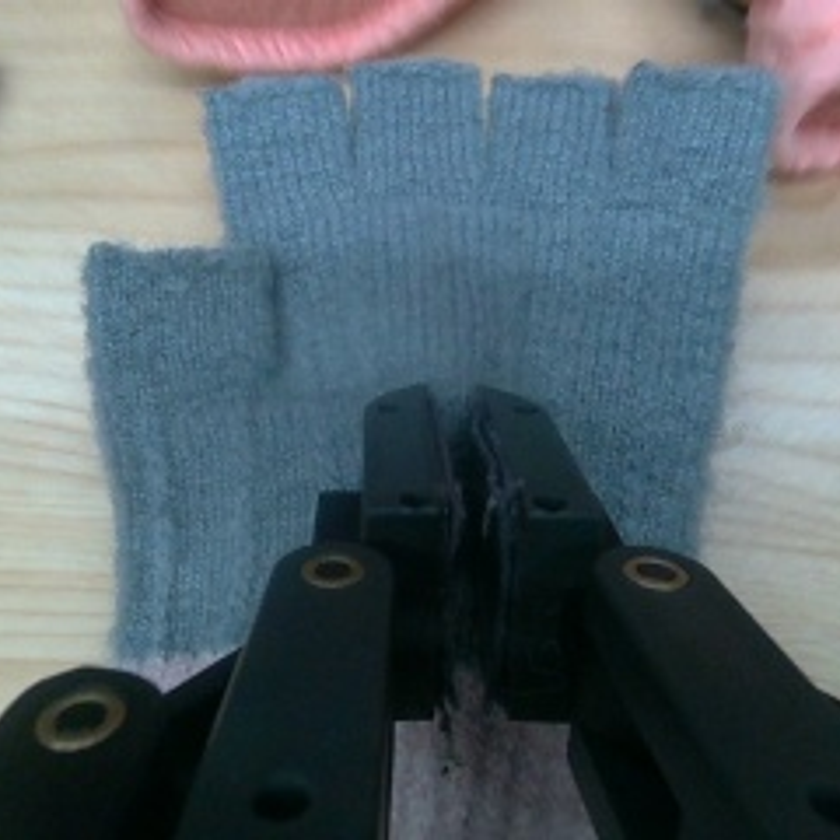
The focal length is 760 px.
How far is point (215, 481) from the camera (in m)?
0.104
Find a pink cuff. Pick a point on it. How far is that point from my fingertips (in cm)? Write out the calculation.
Where the fingertips would meet: at (433, 463), depth: about 11.2 cm
Pink cuff: at (243, 36), depth: about 16.5 cm
Forward = object depth - fingertip depth = 16.5 - 11.2 = 5.3 cm
Right of the fingertips: about -3.7 cm
Down from the fingertips: about -9.0 cm
Distance = sqrt(forward^2 + right^2 + down^2) = sqrt(5.3^2 + (-3.7)^2 + (-9.0)^2) = 11.1 cm
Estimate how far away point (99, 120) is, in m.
0.182
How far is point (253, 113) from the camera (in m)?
0.107
